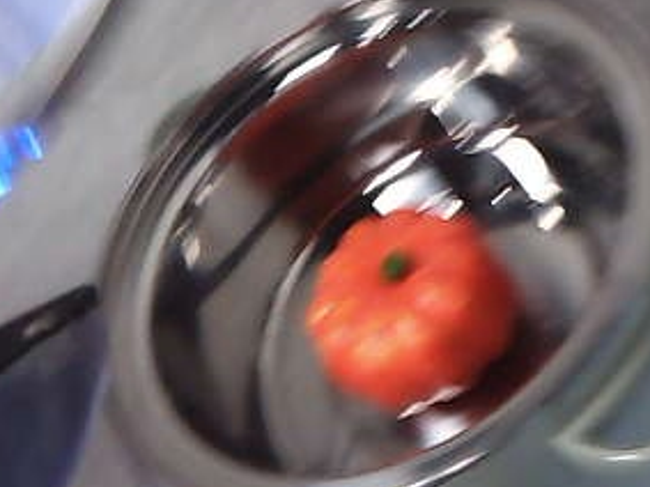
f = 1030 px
The span of the orange pumpkin at pixel (407,308) from edge to edge is 7.7 cm.
